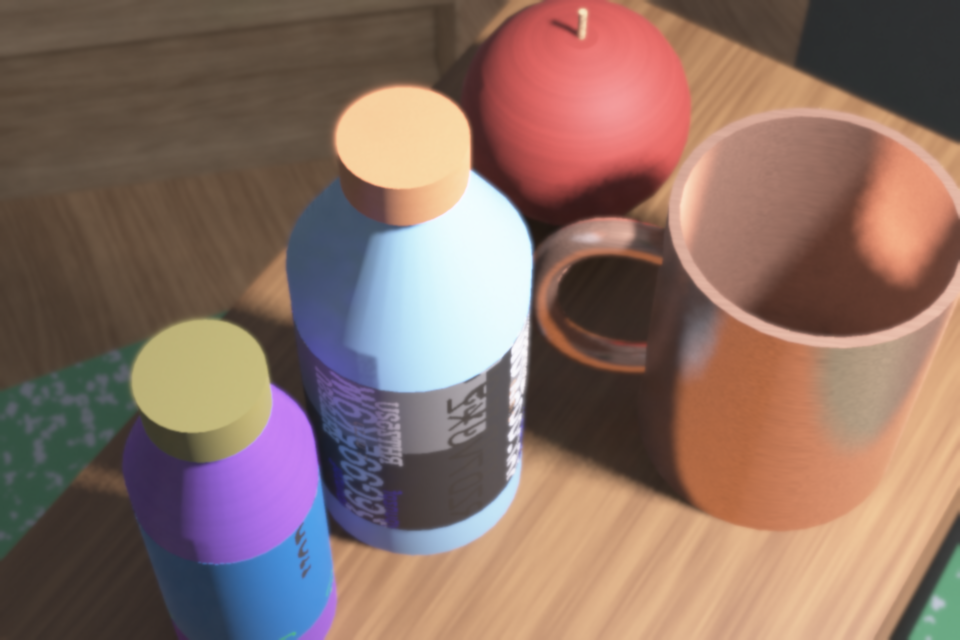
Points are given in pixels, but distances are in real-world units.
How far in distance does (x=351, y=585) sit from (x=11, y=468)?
675 mm

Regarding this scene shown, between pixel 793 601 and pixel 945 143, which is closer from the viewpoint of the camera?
pixel 793 601

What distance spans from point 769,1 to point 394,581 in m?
2.156

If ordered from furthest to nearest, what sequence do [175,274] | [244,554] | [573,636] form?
[175,274], [573,636], [244,554]

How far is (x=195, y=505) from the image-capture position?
0.382 m

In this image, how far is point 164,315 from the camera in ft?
7.118

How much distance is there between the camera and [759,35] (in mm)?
2463

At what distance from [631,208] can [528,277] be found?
0.122 meters

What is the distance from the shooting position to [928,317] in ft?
1.336

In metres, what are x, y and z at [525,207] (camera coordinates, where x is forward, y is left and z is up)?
(0.517, -0.014, 0.035)

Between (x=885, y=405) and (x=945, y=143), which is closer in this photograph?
(x=885, y=405)

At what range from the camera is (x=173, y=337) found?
37.6 centimetres

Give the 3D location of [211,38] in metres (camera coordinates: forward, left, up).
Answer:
(2.313, 0.373, 0.391)

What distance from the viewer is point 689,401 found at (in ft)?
1.473

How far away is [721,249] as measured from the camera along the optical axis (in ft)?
1.595

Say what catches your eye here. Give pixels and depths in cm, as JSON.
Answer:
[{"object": "mug", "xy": [793, 263], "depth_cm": 49.7}]

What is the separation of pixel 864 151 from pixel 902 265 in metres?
0.037

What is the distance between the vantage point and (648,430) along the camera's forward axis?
487 millimetres
